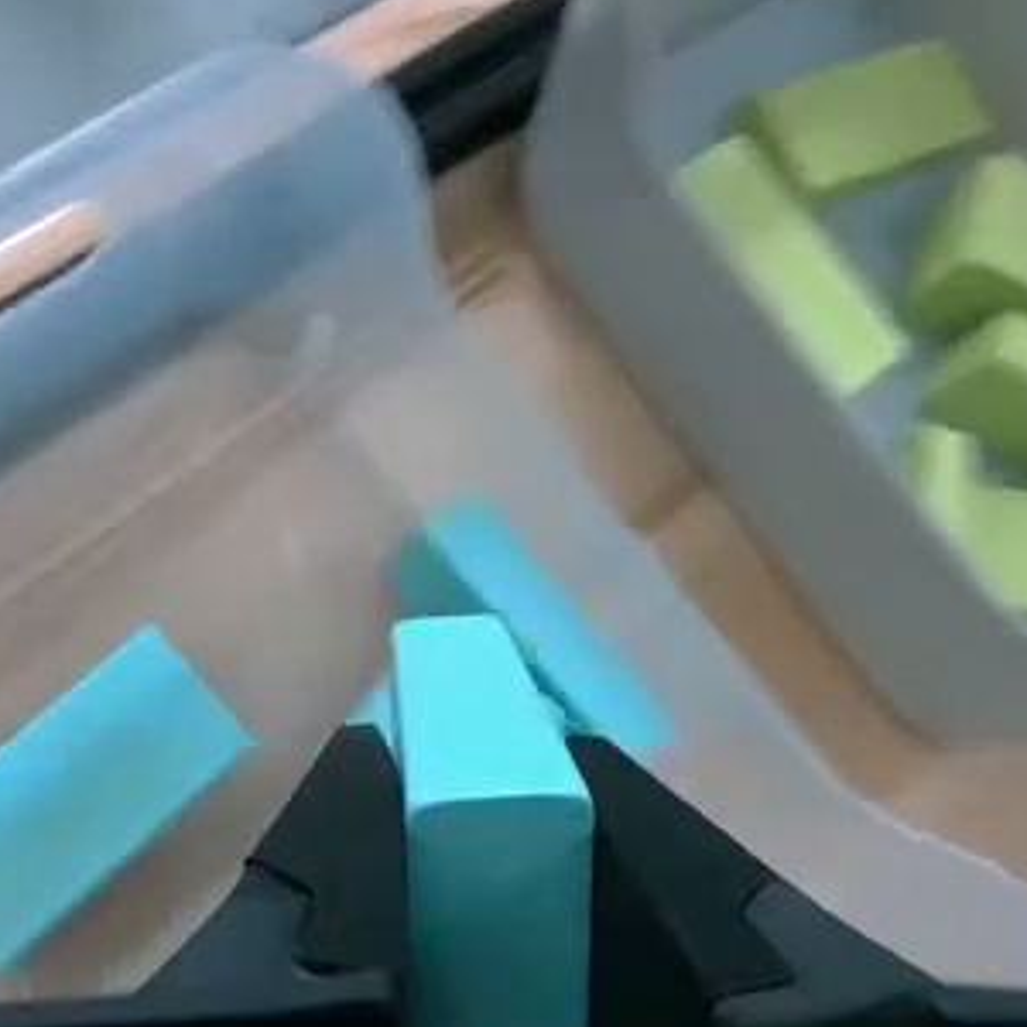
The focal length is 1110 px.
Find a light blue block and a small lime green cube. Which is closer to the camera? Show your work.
Light blue block: at (15, 847), depth ~ 19.2 cm
Small lime green cube: at (1011, 237), depth ~ 25.3 cm
Comparison: 19.2 < 25.3
Closer: light blue block
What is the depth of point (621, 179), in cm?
22.0
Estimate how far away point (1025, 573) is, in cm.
24.8
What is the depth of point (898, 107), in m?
0.273
